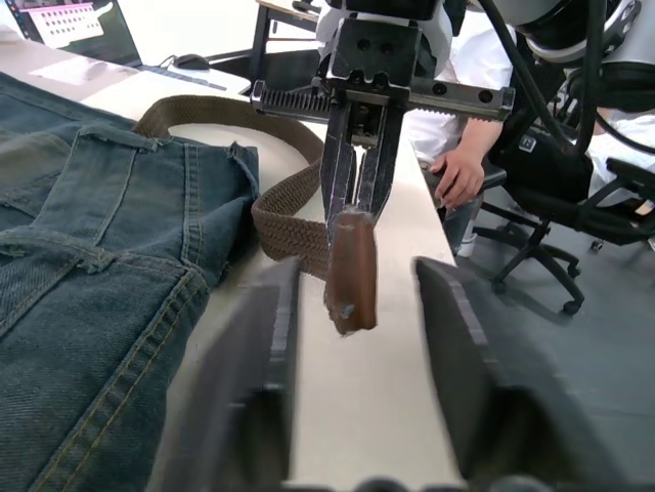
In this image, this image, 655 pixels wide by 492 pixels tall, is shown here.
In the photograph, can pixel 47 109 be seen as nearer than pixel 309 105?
No

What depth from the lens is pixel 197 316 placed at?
20.4 cm

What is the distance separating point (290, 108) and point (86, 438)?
165 millimetres

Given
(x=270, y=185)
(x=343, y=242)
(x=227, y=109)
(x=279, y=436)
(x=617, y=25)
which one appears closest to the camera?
(x=279, y=436)

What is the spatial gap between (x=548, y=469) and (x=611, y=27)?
0.291 metres

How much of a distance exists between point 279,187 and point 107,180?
0.119 meters

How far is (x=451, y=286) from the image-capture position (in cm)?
8.0

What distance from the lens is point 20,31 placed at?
0.745 m

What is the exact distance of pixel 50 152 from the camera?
30.7 centimetres

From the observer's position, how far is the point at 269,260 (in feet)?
0.905

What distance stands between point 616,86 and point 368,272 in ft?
0.900

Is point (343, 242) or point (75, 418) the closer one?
point (343, 242)

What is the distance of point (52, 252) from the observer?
18.5 centimetres

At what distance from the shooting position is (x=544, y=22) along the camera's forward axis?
0.254m

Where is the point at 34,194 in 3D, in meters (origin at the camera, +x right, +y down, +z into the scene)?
(-0.188, -0.034, 0.258)

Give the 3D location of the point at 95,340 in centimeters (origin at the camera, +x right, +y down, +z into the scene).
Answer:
(-9.0, 3.7, 15.8)

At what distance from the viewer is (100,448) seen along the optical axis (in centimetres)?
13.6
